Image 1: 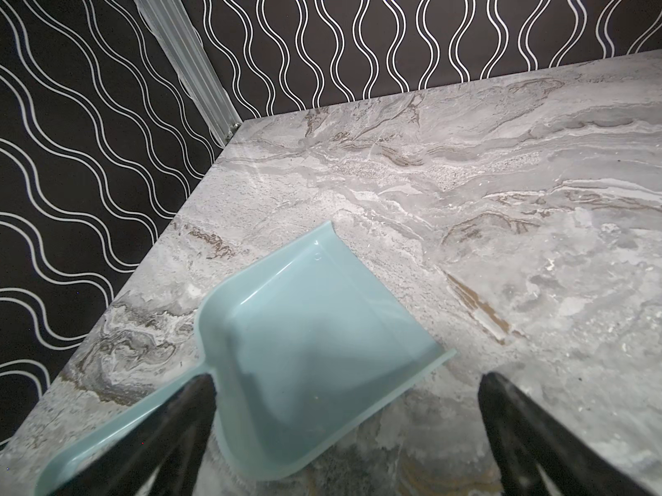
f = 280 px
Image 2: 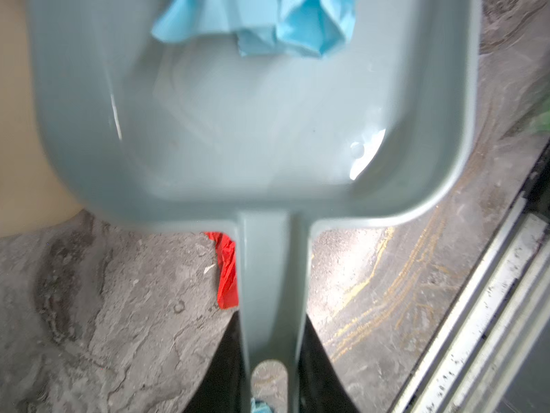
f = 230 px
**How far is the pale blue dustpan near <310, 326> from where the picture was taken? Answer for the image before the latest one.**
~0.186 m.

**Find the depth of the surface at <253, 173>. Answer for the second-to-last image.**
~0.327 m.

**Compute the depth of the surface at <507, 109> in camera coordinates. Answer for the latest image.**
~0.244 m.

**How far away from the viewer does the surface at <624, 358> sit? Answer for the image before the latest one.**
~0.127 m.

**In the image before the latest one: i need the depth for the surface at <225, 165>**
~0.358 m.

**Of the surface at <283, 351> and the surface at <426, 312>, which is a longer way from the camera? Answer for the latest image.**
The surface at <426, 312>.

